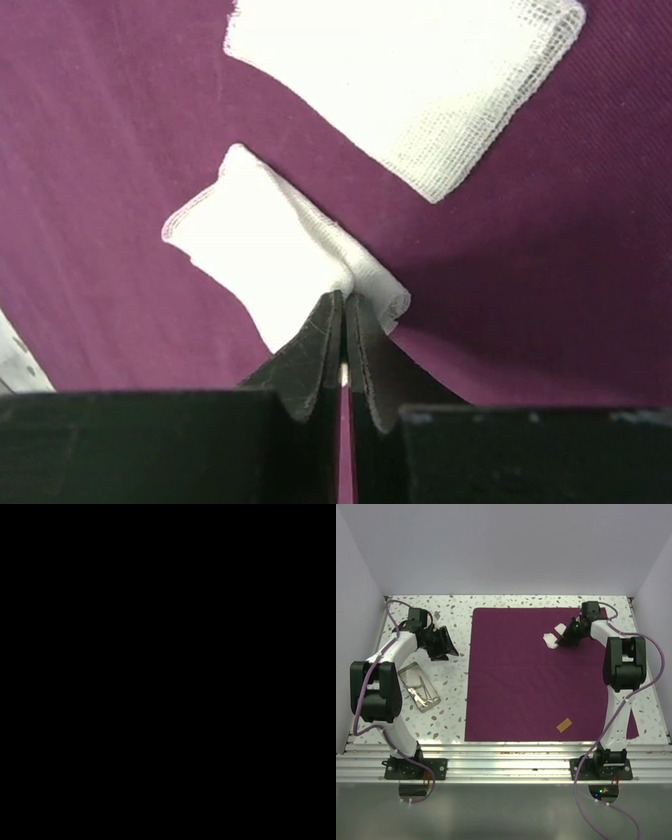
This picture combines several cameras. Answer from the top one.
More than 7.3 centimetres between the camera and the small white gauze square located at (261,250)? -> Yes
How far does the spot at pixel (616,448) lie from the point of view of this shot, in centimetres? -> 3.2
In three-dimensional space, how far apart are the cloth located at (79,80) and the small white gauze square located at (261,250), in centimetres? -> 8.9
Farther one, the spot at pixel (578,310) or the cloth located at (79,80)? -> cloth located at (79,80)
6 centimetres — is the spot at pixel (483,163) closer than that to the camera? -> No
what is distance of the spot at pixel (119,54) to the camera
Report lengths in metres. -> 0.156
